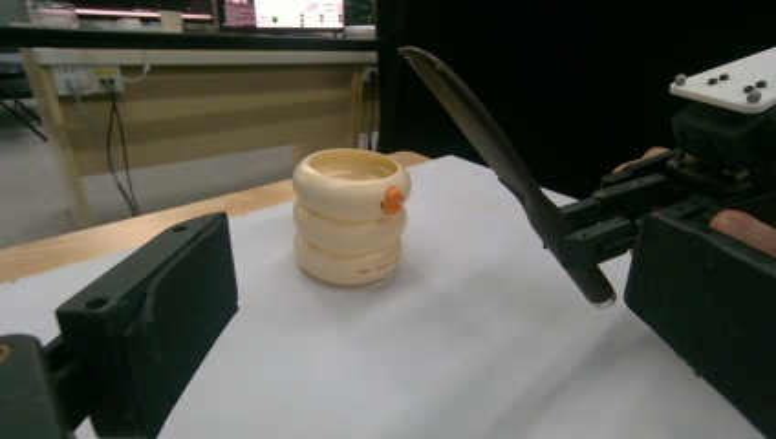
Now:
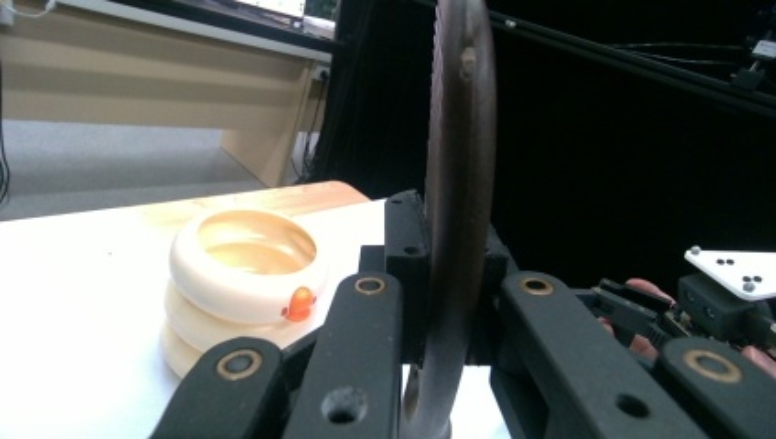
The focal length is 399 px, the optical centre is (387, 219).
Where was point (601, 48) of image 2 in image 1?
out of view
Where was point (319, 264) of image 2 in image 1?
[401, 174]
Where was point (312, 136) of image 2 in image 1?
[372, 135]
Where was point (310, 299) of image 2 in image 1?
[398, 196]
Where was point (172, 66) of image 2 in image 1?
[243, 97]
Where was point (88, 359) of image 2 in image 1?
[251, 272]
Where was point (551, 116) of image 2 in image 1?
[602, 55]
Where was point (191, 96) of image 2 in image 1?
[262, 119]
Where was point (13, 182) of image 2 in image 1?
hidden
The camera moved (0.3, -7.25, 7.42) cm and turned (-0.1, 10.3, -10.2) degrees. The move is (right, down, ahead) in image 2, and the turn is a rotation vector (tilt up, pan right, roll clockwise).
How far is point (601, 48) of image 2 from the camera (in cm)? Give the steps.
Same point in image 1: out of view, so can't triangulate
Depth ~ 97.6 cm
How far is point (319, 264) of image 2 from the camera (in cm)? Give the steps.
Same point in image 1: (401, 174)
Lens distortion: small
Without the rotation = (401, 174) rotated by (0.1, -10.3, 10.2) degrees = (337, 170)
Shift in y = 170 - 264 = -94 px
Pixels from centre = 170 - 219 = -49 px
Depth = (focal length * move down - pixels from centre * move ahead) / shift = (399 * (-7.25) - (-49) * 7.42) / (-94) = (-2892.75 - (-363.58)) / (-94) = -2529.17 / (-94) = 26.9 cm
